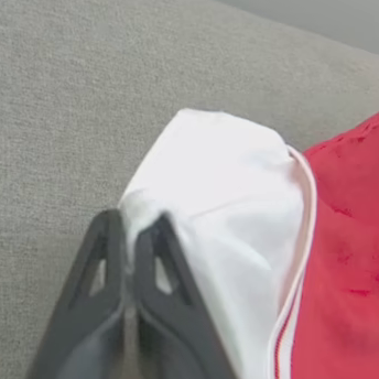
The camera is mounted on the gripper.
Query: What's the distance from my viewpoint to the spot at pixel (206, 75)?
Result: About 400 millimeters
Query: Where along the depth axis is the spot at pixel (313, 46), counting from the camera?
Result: About 538 millimeters
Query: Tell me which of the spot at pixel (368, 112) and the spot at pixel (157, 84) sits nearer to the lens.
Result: The spot at pixel (157, 84)
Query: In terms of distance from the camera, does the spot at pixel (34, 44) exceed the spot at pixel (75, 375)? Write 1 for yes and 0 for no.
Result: 1
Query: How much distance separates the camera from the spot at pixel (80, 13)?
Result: About 369 millimeters
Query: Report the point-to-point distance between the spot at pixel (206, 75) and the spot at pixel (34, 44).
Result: About 132 millimeters
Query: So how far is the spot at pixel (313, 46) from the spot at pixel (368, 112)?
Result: About 89 millimeters
